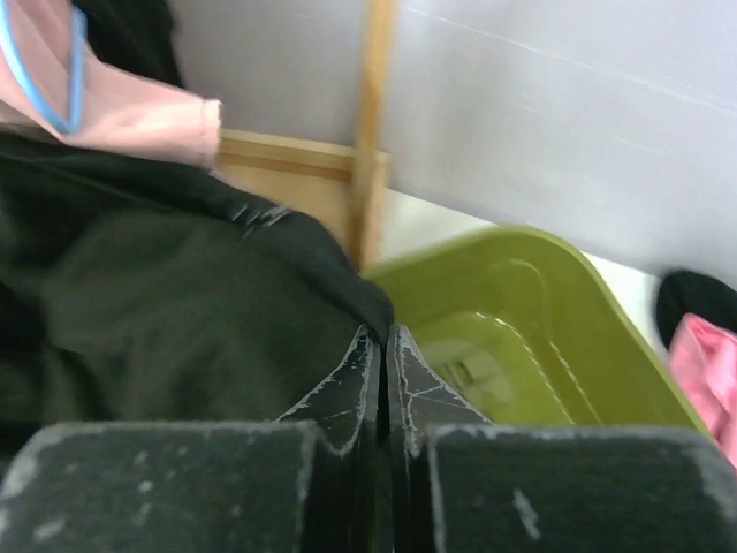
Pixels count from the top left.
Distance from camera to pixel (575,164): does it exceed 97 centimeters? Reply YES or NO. NO.
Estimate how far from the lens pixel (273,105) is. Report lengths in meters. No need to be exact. 0.59 meters.
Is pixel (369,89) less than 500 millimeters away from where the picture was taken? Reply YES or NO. YES.
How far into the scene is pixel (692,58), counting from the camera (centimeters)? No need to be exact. 39 centimeters.
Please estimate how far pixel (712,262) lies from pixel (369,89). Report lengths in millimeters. 480 millimeters.
